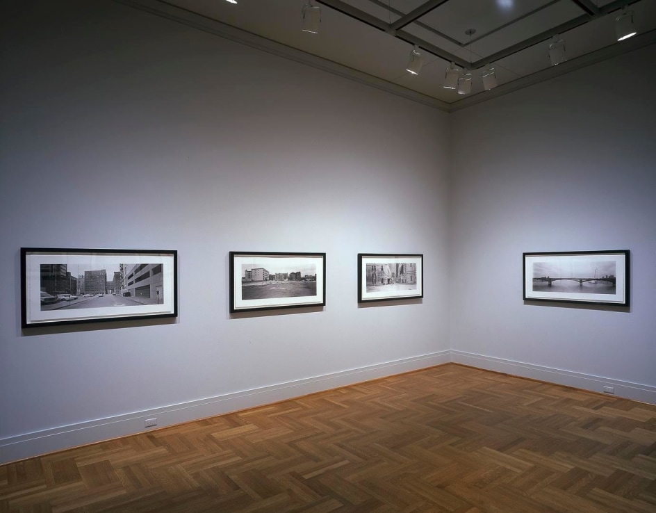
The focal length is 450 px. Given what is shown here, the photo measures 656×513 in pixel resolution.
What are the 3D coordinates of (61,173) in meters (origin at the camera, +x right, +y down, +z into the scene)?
(-2.41, -0.75, 4.09)

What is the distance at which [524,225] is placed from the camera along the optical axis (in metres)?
6.54

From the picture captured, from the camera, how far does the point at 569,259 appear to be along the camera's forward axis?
6.01m

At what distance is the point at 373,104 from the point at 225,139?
246 centimetres

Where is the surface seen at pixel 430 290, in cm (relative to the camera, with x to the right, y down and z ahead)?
(164, 54, 724)

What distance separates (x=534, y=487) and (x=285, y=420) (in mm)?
2448

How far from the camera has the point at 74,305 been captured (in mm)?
4109

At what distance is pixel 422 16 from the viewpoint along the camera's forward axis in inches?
190

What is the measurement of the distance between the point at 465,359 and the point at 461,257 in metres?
1.64

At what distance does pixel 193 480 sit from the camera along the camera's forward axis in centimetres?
348

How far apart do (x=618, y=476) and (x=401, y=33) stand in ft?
15.6

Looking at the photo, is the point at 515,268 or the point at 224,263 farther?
the point at 515,268

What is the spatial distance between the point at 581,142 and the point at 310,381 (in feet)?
15.4

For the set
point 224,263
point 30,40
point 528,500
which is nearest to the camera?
point 528,500

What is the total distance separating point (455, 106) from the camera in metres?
7.46

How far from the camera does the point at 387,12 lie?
483 centimetres

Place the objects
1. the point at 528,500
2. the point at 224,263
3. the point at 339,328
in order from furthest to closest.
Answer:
the point at 339,328 → the point at 224,263 → the point at 528,500

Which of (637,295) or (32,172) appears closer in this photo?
(32,172)

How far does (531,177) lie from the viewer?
255 inches

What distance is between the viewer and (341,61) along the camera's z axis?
5938 millimetres

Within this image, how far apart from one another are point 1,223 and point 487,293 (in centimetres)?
618

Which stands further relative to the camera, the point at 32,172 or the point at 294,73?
the point at 294,73

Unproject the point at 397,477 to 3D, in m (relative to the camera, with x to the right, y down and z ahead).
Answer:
(0.55, 1.73, 3.54)
